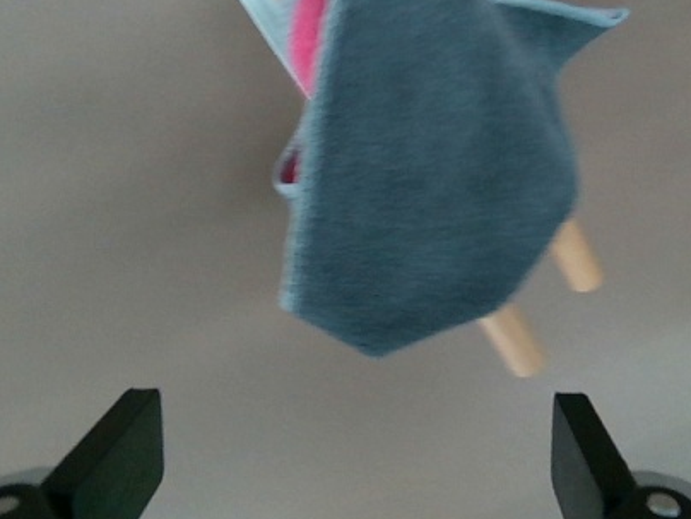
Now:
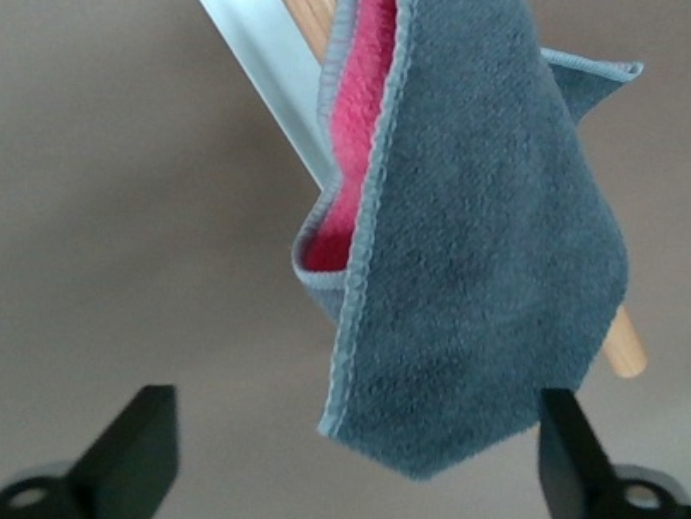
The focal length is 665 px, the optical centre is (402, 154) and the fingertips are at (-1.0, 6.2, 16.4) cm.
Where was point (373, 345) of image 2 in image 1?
[320, 238]
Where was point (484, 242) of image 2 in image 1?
[423, 157]
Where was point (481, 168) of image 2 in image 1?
[419, 95]
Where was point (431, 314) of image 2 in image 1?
[372, 215]
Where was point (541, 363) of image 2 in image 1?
[480, 266]
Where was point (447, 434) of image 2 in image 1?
[393, 318]
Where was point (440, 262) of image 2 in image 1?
[379, 172]
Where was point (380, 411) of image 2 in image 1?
[332, 293]
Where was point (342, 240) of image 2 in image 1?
[300, 153]
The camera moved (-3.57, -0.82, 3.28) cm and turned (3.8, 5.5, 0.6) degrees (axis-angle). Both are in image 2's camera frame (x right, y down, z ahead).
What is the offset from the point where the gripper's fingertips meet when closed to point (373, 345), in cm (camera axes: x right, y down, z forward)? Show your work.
Same point in image 1: (320, 238)
Lens distortion: small
Corrected for the turn = (320, 238) rotated by (-3.8, -5.5, -0.6) degrees = (254, 286)
Disparity in x = 254 - 373 = -119 px
Pixels from centre = 254 - 402 = -148 px
Depth = (focal length * move right - pixels from centre * move ahead) / disparity = (665 * (-3.57) - (-148) * 3.28) / (-119) = (-2374.05 - (-485.44)) / (-119) = -1888.61 / (-119) = 15.9 cm
Right of the camera = (x - centre x) * depth / focal length = (373 - 402) * 15.9 / 665 = -0.7 cm
Down from the camera = (y - centre y) * depth / focal length = (345 - 154) * 15.9 / 665 = 4.6 cm
Offset = (right, down, depth) - fingertips = (-0.7, 4.6, 15.9) - (-1.0, 6.2, 16.4) = (0.3, -1.6, -0.5) cm
Between the fingers? maybe
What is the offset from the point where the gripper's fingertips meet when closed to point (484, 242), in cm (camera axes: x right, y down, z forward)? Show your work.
Same point in image 1: (423, 157)
Lens distortion: small
Corrected for the turn = (423, 157) rotated by (-3.8, -5.5, -0.6) degrees = (359, 201)
Disparity in x = 359 - 484 = -125 px
Pixels from centre = 359 - 402 = -43 px
Depth = (focal length * move right - pixels from centre * move ahead) / disparity = (665 * (-3.57) - (-43) * 3.28) / (-125) = (-2374.05 - (-141.04)) / (-125) = -2233.01 / (-125) = 17.9 cm
Right of the camera = (x - centre x) * depth / focal length = (484 - 402) * 17.9 / 665 = 2.2 cm
Down from the camera = (y - centre y) * depth / focal length = (242 - 154) * 17.9 / 665 = 2.4 cm
Offset = (right, down, depth) - fingertips = (2.2, 2.4, 17.9) - (-1.0, 6.2, 16.4) = (3.2, -3.8, 1.5) cm
Between the fingers? no
